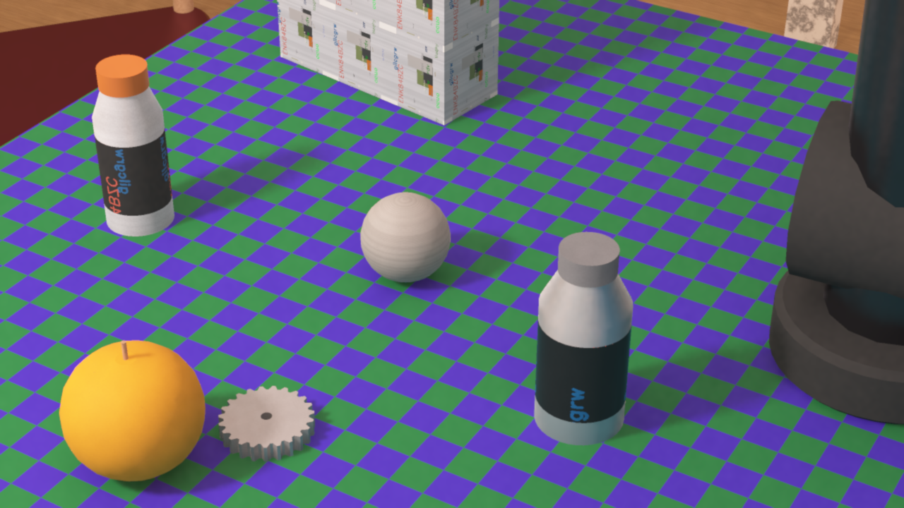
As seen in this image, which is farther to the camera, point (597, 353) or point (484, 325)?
point (484, 325)

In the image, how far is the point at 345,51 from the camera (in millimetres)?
1141

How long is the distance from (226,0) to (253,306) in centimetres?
250.3

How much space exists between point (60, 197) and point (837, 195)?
0.50m

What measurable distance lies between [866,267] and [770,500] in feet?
0.42

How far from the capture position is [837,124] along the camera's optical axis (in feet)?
2.69

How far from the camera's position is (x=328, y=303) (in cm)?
93.4

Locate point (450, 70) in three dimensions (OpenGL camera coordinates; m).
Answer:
(-0.001, 0.125, -1.089)

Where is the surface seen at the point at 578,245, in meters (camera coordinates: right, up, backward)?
(0.063, 0.004, -0.793)

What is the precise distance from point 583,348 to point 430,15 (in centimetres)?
35.1

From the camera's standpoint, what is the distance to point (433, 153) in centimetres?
107.7

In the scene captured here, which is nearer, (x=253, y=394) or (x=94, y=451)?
(x=94, y=451)

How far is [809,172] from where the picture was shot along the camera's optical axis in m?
0.81

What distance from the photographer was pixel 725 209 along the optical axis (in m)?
1.02

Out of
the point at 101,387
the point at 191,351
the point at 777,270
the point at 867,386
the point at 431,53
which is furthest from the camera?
the point at 431,53

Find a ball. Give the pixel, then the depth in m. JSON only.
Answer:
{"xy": [405, 237], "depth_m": 0.917}

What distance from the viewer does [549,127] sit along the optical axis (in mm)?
1106

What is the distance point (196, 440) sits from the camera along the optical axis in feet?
2.62
